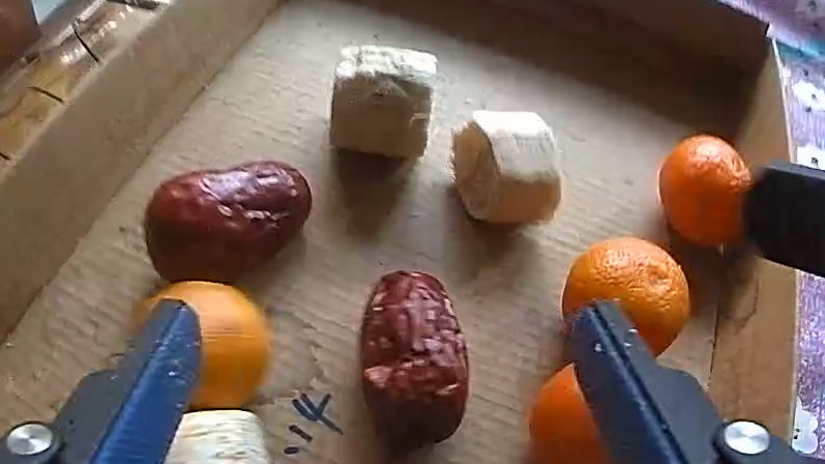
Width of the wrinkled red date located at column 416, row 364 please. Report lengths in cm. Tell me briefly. About 2.5 cm, judging by the image.
